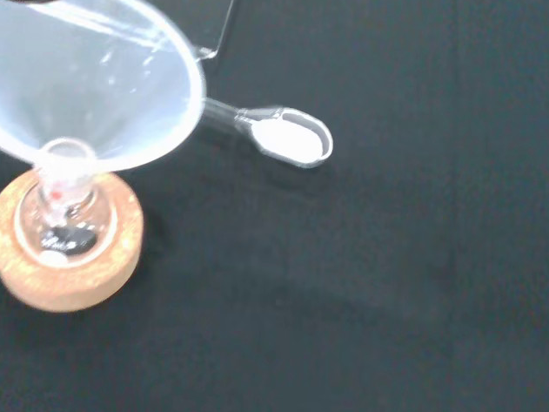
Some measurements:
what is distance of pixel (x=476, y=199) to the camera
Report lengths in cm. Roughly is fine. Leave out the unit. 42
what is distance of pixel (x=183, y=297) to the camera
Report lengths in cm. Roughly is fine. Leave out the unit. 32
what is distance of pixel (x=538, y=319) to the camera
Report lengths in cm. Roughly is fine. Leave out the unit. 38
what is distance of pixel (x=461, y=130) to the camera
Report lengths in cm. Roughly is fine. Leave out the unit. 45
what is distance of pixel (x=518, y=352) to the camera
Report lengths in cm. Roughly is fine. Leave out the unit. 36
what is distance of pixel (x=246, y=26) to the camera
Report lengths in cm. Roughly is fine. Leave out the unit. 44
